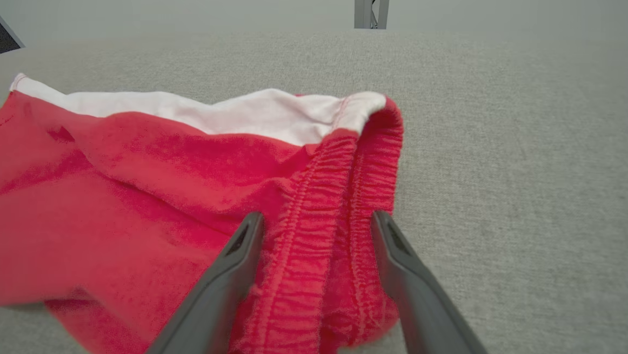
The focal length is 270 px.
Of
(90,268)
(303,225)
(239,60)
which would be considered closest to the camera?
(303,225)

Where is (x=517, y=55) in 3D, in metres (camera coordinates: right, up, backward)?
(0.178, 0.106, -0.234)

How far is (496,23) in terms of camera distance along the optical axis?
0.521 metres

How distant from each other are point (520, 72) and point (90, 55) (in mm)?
442

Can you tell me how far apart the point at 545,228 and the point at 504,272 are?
34 mm

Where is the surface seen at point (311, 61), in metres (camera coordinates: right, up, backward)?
(-0.002, 0.102, -0.241)

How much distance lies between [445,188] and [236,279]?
11.1 cm

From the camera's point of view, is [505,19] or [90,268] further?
[505,19]

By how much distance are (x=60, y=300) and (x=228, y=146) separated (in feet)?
0.343

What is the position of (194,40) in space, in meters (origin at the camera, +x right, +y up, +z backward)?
(-0.137, 0.156, -0.312)

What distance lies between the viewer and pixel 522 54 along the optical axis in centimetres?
23.5

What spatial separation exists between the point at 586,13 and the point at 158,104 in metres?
0.712

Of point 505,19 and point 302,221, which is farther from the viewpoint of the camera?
point 505,19

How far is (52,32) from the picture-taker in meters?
0.705

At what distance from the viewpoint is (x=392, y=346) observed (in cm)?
9.4

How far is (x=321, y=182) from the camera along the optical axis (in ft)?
0.315

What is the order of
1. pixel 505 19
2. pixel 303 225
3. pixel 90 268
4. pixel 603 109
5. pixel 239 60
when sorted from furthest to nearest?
pixel 505 19 > pixel 239 60 > pixel 603 109 > pixel 90 268 > pixel 303 225

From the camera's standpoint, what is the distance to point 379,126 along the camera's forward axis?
0.384 ft

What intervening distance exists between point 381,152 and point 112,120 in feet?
0.471

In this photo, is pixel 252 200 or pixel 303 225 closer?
pixel 303 225

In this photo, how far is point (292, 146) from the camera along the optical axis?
122 millimetres

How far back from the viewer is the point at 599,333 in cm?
9.0

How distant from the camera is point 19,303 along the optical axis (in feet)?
0.383
